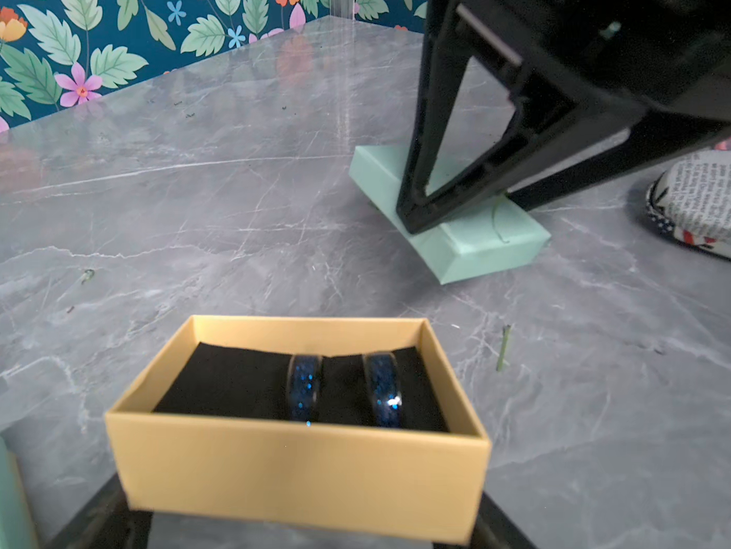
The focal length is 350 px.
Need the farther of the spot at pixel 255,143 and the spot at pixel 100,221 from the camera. The spot at pixel 255,143 is further.
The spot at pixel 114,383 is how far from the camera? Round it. Close to 6 in.
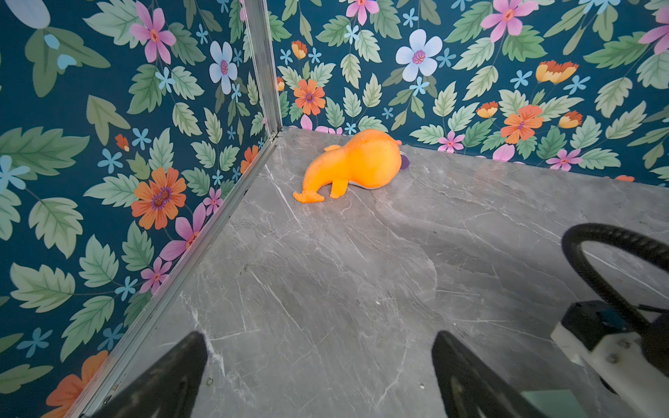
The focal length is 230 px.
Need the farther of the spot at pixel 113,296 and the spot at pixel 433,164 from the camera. The spot at pixel 433,164 is further.
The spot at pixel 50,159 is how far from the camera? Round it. Close to 10 in.
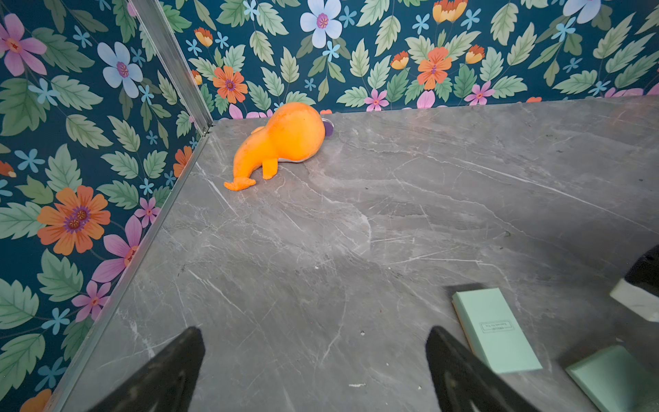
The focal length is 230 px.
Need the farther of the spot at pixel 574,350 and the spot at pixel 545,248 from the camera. The spot at pixel 545,248 is further.
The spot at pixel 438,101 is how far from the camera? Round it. Close to 22 in.
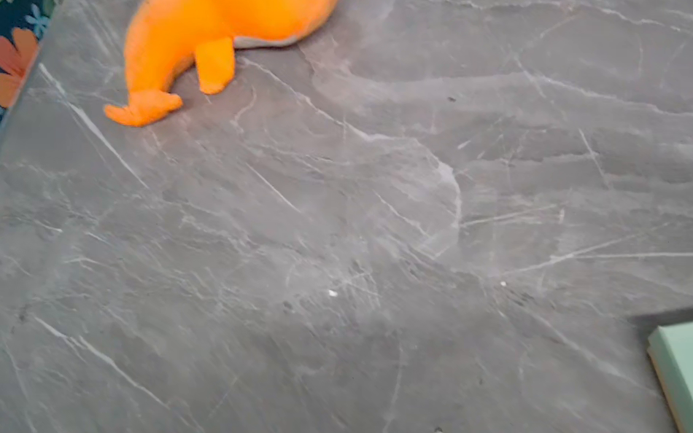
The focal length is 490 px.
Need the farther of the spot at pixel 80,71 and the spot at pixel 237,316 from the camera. The spot at pixel 80,71 is further.
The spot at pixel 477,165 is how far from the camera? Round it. Close to 13 in.
